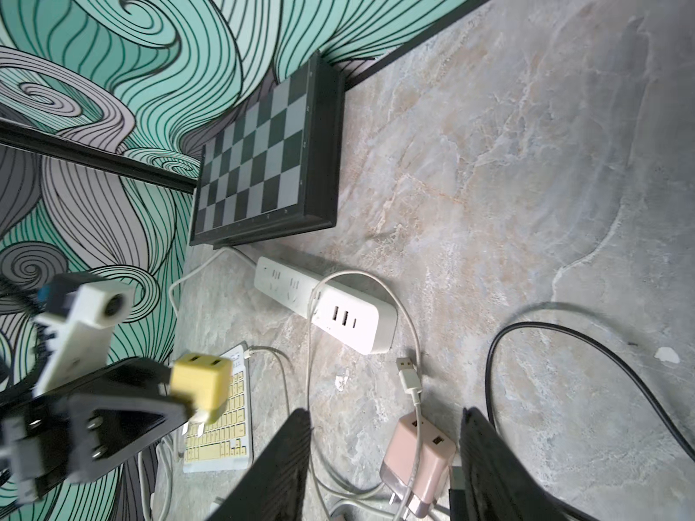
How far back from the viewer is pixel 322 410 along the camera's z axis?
311 mm

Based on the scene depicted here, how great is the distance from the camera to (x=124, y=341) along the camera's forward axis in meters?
0.69

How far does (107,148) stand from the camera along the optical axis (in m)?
0.64

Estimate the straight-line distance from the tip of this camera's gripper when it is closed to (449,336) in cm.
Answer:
13.9

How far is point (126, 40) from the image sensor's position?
0.38 meters

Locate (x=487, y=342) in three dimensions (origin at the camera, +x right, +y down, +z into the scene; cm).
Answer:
(9.8, 5.3, 19.5)

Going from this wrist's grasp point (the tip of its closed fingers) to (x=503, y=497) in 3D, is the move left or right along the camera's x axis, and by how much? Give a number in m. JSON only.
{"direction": "right", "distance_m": 0.021}

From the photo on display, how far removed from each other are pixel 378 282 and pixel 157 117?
1.606 ft

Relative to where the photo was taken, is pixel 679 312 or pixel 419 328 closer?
pixel 679 312

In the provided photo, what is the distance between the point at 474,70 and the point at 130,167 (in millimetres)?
737

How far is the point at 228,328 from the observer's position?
50.6 cm

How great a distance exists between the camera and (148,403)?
257mm

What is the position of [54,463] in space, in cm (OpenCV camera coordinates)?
(-21.4, 14.0, 24.4)

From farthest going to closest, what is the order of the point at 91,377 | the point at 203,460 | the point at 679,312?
the point at 203,460 → the point at 91,377 → the point at 679,312

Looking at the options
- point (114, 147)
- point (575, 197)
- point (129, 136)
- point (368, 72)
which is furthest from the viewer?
point (114, 147)

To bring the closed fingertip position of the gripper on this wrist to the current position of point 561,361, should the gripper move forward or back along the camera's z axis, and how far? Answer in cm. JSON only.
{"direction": "forward", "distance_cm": 6.8}

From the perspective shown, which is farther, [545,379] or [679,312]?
[545,379]

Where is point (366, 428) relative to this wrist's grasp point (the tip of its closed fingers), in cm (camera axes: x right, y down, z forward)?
(0.8, 9.2, 17.0)

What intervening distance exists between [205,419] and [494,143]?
31.5 centimetres

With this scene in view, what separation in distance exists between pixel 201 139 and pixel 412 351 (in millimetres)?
552

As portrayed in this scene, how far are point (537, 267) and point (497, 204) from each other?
50 millimetres

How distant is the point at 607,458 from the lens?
0.469 feet

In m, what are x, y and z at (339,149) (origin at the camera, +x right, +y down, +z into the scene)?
(-0.007, -0.120, 0.341)

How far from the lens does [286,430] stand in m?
0.09

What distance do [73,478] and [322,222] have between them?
278mm

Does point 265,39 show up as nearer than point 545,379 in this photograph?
No

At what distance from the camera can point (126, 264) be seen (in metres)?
0.70
